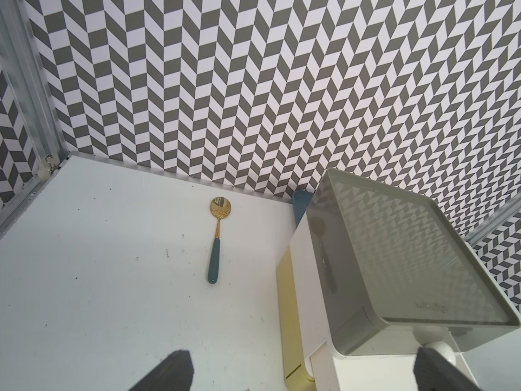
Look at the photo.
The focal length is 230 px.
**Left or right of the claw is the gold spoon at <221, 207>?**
For the gold spoon at <221, 207>, it's left.

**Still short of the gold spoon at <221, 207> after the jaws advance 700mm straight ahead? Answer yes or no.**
no

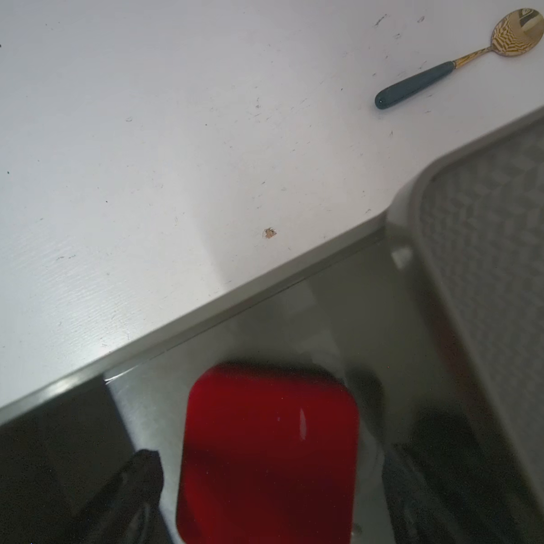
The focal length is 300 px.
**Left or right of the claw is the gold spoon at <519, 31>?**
For the gold spoon at <519, 31>, it's right.

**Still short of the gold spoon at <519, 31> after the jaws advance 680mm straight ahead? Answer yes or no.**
no

